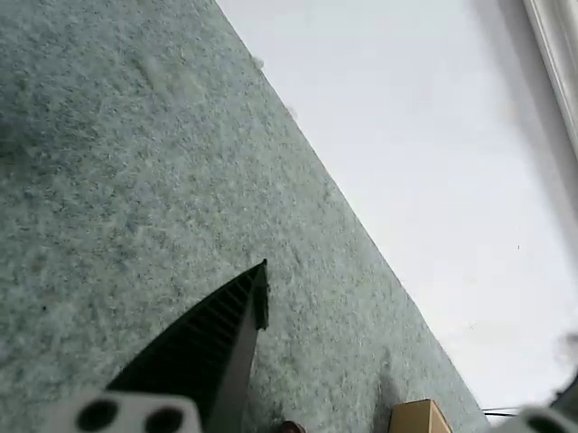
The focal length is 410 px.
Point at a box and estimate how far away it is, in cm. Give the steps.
Pixel: (416, 417)
Edges: (391, 416), (442, 416)
Span in pixels = 442 - 391 = 51 px
True span ~ 4.8 cm
Depth = focal length * true span / span in pixels = 410 * 4.8 / 51 = 38.6 cm
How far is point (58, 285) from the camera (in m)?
0.175
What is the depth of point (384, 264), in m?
0.527
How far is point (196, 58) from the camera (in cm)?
33.1
